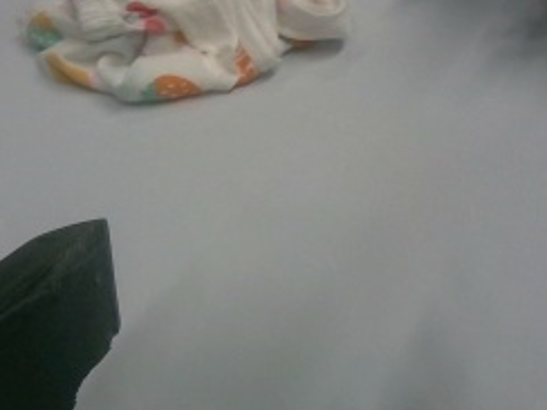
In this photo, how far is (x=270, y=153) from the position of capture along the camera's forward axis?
0.767ft

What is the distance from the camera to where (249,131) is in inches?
9.64

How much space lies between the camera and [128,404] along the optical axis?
0.514 feet

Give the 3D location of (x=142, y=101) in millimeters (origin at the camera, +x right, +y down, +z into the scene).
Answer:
(-67, -53, 260)

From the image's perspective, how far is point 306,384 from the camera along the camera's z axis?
6.26 inches

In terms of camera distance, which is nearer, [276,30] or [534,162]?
[534,162]

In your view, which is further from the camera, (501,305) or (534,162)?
(534,162)

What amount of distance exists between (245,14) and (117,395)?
20.1 centimetres

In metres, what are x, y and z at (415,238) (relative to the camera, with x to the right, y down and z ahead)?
(0.060, 0.014, 0.199)

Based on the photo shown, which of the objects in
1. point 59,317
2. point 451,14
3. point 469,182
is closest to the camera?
point 59,317

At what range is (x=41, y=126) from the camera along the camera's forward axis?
24.9cm

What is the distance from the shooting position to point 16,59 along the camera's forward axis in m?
0.29

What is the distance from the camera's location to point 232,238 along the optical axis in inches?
7.88

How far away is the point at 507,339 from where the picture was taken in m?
0.17

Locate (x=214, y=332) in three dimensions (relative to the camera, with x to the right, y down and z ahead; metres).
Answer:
(-0.021, 0.045, 0.173)

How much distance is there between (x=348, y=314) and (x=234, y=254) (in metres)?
0.05

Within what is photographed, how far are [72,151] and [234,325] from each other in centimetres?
12.2

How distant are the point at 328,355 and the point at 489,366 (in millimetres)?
56

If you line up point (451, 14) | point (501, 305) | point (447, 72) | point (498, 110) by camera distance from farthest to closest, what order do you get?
point (451, 14), point (447, 72), point (498, 110), point (501, 305)

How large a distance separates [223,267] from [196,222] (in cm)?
2.6

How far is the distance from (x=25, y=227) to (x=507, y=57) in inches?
10.93

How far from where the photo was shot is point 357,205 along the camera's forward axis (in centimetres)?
21.1

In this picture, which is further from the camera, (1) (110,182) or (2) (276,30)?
(2) (276,30)
